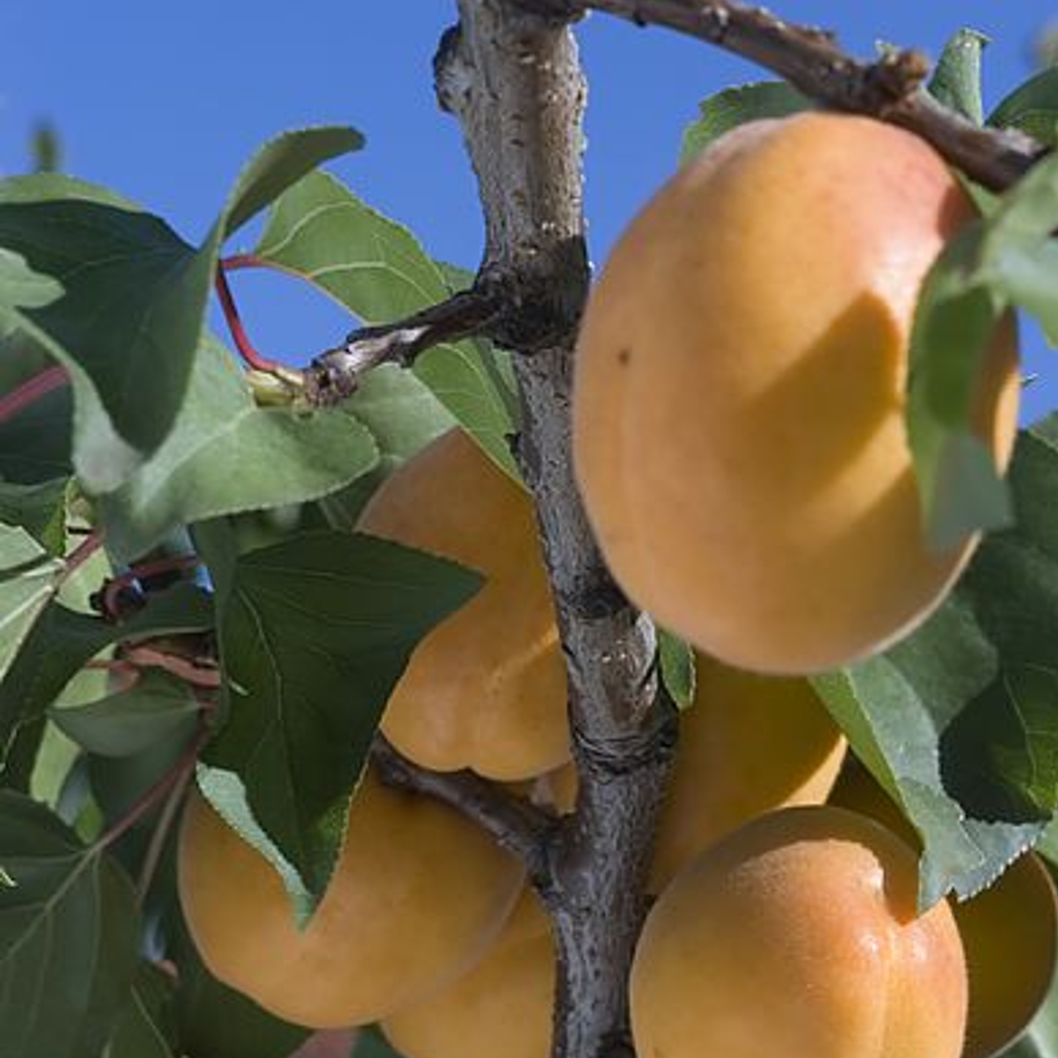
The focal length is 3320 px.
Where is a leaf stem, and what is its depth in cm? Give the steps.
Position in the image: (241, 331)
Edges: (216, 265), (282, 380)
Size in the image = sqrt((282 - 216)^2 + (380 - 265)^2) = 133 px
Real size: about 1.7 cm
Depth = focal length * real size / size in the image = 3320 * 1.7 / 133 = 42.4 cm
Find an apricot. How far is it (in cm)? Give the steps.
Position in the image: (775, 396)
Edges: (753, 669), (803, 118)
Size in the image = sqrt((803 - 753)^2 + (669 - 118)^2) = 553 px
Real size: about 5.3 cm
Depth = focal length * real size / size in the image = 3320 * 5.3 / 553 = 31.8 cm
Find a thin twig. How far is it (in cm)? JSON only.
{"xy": [764, 44], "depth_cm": 34.0}
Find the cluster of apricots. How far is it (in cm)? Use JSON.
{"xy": [759, 759], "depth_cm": 45.2}
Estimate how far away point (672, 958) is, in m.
0.42
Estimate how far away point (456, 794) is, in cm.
46.1
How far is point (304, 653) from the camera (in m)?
0.42
